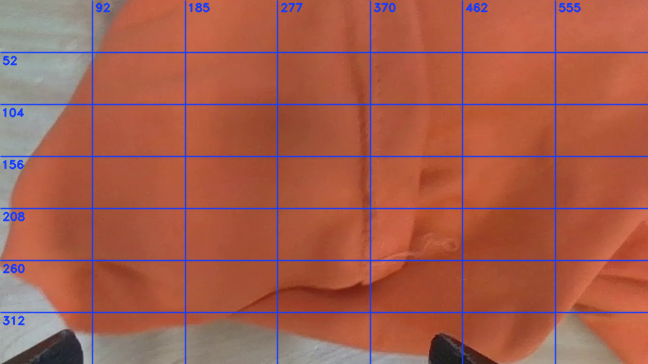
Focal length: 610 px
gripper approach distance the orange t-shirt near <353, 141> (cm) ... 6.2
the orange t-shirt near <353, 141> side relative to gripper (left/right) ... right
